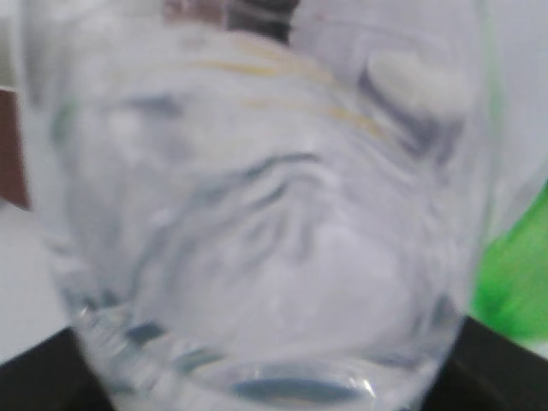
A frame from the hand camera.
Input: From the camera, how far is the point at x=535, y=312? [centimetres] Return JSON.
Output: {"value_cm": 22.0}
